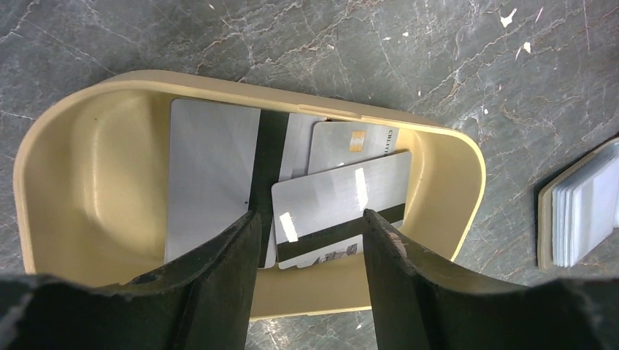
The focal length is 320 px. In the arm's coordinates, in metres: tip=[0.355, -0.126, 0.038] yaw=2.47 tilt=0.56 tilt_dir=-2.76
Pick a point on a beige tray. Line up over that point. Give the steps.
Beige tray: at (91, 174)
Spot straight below the gripper: (303, 203)
Offset right in the picture ≈ -0.092 m
Offset up in the picture ≈ 0.024 m
Picture right, in the arm's axes = (cos(yaw), sin(yaw)) = (cos(2.47), sin(2.47)) = (-0.783, 0.622)
Picture up, in the arm's axes = (-sin(yaw), cos(yaw)) = (-0.622, -0.783)
Move = offset right × picture right + offset up × picture up = -0.092 × (-0.783, 0.622) + 0.024 × (-0.622, -0.783) = (0.057, -0.076) m
Target = tip + move = (0.355, -0.126) + (0.057, -0.076) = (0.412, -0.202) m
Length of the move = √(0.057² + (-0.076)²) = 0.095 m
Lined up to begin with (within 0.02 m)? 0.095 ≥ 0.02, so no
